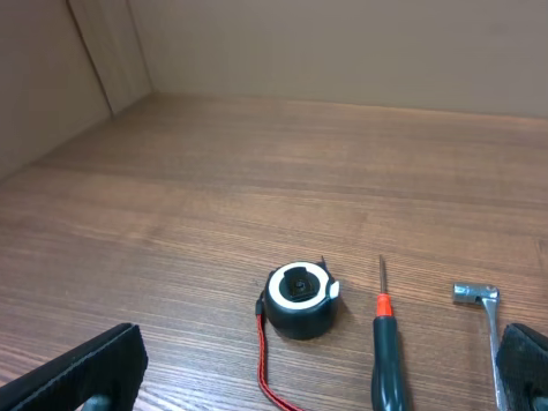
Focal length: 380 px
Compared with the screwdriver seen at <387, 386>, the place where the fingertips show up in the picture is higher.
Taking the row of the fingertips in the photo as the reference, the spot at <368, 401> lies below it.
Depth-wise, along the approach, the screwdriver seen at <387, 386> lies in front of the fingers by 8.5 centimeters.
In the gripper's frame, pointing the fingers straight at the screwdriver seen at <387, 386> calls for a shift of 3.8 centimeters right and 12.4 centimeters down.
